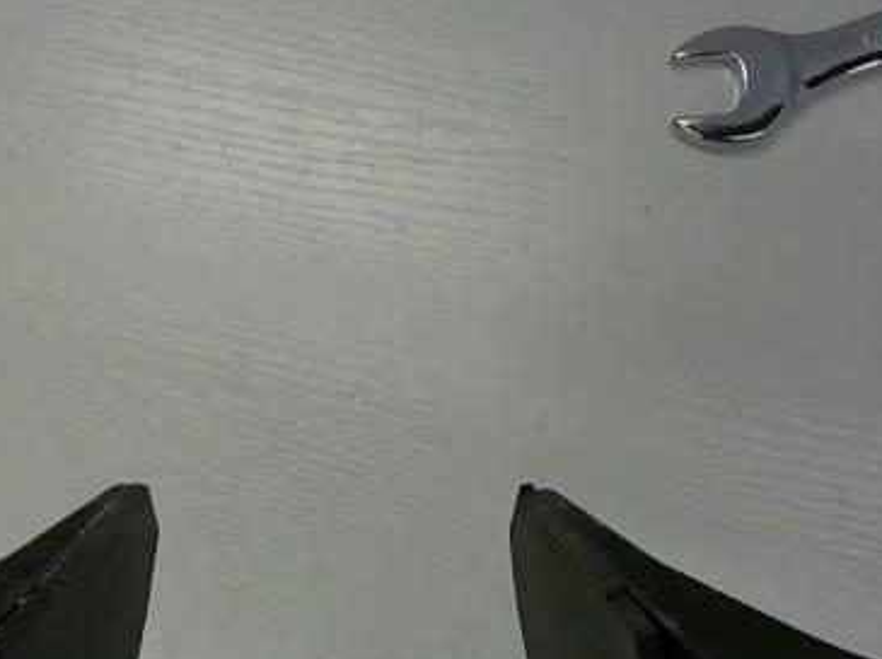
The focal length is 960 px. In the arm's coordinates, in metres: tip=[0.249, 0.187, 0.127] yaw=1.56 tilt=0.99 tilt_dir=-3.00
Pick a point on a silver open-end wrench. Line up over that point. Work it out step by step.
Silver open-end wrench: at (784, 71)
Going straight down, the gripper lands at: (437, 497)
Error right in the picture ≈ 0.098 m
Error up in the picture ≈ 0.115 m
Picture right, in the arm's axes = (cos(yaw), sin(yaw)) = (cos(1.56), sin(1.56)) = (0.011, 1.000)
Picture up, in the arm's axes = (-sin(yaw), cos(yaw)) = (-1.000, 0.011)
Move = error right * picture right + error up * picture up = 0.098 * (0.011, 1.000) + 0.115 * (-1.000, 0.011) = (-0.114, 0.099) m
Target = tip + move = (0.249, 0.187) + (-0.114, 0.099) = (0.135, 0.286) m
Length of the move = sqrt((-0.114)^2 + 0.099^2) = 0.151 m
Lined up already (within 0.02 m)? 0.151 >= 0.02, so no
